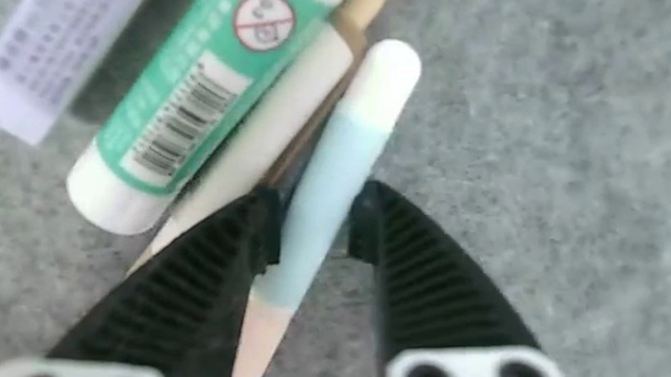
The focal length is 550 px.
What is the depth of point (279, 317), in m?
0.13
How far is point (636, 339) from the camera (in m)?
0.14
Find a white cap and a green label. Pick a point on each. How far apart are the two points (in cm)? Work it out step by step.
White cap: at (382, 87), depth ≈ 10.5 cm
Green label: at (249, 22), depth ≈ 8.8 cm
Difference in the image plane ≈ 2.6 cm
Depth difference = 10.5 - 8.8 = 1.7 cm
Distance = sqrt(difference in the image plane^2 + depth difference^2) = sqrt(2.6^2 + 1.7^2) = 3.1 cm
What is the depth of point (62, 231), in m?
0.13
